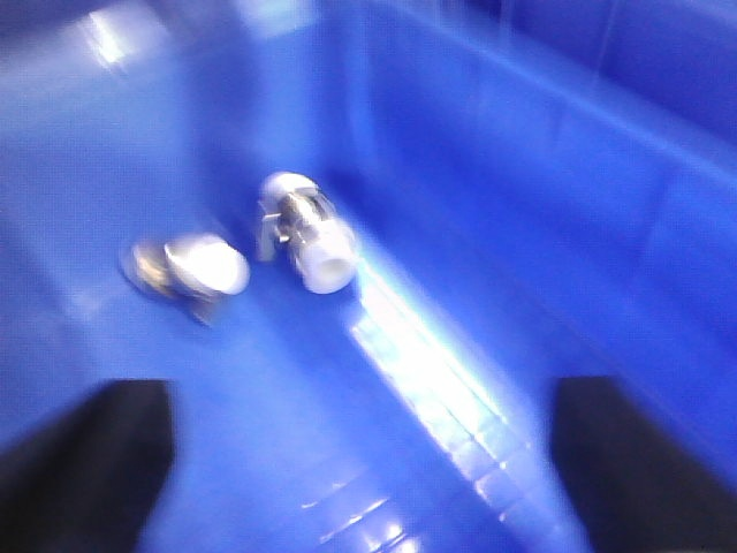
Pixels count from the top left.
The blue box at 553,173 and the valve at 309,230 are 166 millimetres apart.
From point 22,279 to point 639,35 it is 447 millimetres.
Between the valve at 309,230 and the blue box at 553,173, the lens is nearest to the blue box.
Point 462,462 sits 328 millimetres from the camera.
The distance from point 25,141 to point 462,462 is 322 millimetres.
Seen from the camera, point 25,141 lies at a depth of 351 millimetres.
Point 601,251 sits 321 millimetres from the camera.
